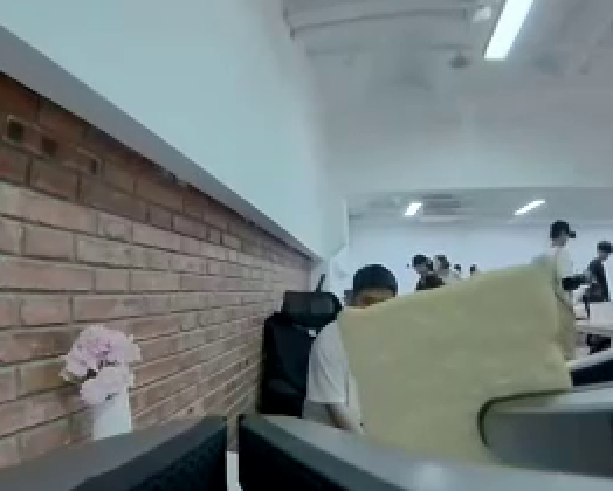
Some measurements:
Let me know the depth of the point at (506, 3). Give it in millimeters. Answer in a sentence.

Relative to the camera, the point at (506, 3) sits at a depth of 1973 millimeters.

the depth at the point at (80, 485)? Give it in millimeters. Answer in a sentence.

The camera is separated from the point at (80, 485) by 58 millimeters.

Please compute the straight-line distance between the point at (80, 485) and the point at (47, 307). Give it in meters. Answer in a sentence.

The vector from the point at (80, 485) to the point at (47, 307) has a length of 0.568 meters.

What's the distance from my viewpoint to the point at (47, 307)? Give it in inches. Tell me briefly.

The point at (47, 307) is at a depth of 18.9 inches.

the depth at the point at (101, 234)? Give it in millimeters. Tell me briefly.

The point at (101, 234) sits 625 millimeters from the camera.

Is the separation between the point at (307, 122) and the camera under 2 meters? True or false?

false

